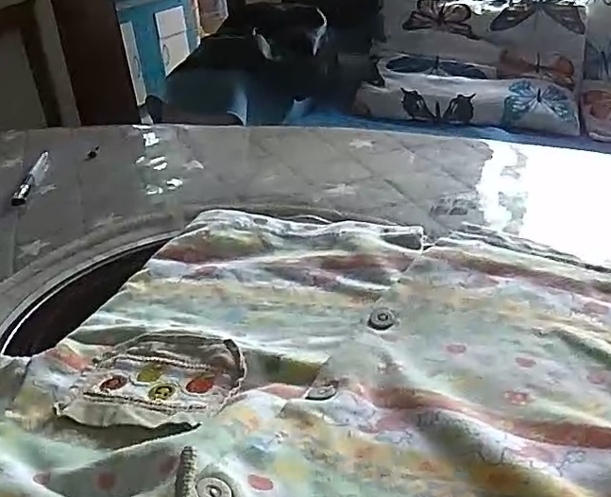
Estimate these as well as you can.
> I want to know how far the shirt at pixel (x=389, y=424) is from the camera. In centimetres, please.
Estimated at 28.3 centimetres.
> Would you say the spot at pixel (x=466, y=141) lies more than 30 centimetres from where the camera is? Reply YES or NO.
YES.
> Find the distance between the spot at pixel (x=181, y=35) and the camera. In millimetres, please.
Estimated at 3777 millimetres.
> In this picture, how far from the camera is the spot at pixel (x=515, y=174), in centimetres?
53.9 centimetres.
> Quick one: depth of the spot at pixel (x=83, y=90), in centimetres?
I'd say 285.2 centimetres.
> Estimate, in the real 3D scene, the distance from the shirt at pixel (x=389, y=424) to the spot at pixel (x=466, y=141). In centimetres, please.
roughly 39.3 centimetres
